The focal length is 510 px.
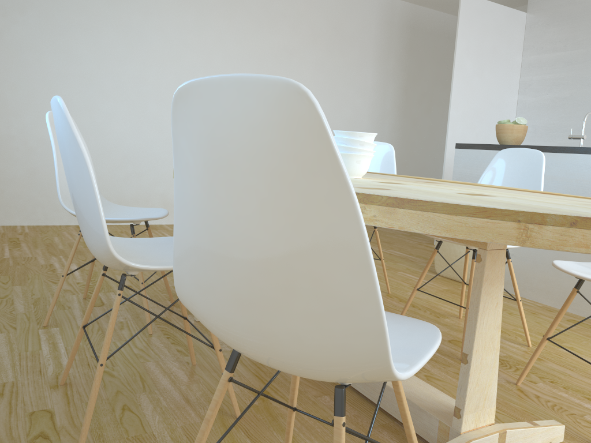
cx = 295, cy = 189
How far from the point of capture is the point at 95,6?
14.6ft

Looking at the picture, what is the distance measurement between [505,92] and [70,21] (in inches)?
165

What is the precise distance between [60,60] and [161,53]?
2.88 ft

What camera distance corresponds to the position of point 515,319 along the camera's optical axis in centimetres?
272

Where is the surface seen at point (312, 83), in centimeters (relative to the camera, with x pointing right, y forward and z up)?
(19, 563, 117)

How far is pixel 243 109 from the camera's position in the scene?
0.69 meters

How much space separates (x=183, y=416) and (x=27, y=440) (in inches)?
16.1

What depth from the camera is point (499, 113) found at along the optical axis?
205 inches

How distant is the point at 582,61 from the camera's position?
187 inches

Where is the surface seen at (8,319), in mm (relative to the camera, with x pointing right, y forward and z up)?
(-1216, 2164, -553)

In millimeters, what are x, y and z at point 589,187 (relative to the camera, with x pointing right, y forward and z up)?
(1645, 2857, 9)

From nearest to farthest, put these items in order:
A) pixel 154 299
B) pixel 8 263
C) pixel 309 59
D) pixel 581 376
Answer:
1. pixel 581 376
2. pixel 154 299
3. pixel 8 263
4. pixel 309 59

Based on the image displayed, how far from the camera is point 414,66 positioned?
6342 millimetres

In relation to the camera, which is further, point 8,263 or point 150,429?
point 8,263

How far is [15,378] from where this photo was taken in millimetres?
1659

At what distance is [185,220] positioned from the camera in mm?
846

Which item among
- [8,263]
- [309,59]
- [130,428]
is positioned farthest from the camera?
[309,59]

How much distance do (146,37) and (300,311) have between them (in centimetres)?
448

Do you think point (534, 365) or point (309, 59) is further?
point (309, 59)

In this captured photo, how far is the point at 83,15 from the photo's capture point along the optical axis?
441 cm

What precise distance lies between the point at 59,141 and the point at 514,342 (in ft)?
6.88

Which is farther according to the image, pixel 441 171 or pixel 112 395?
pixel 441 171

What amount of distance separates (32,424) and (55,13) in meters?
3.82
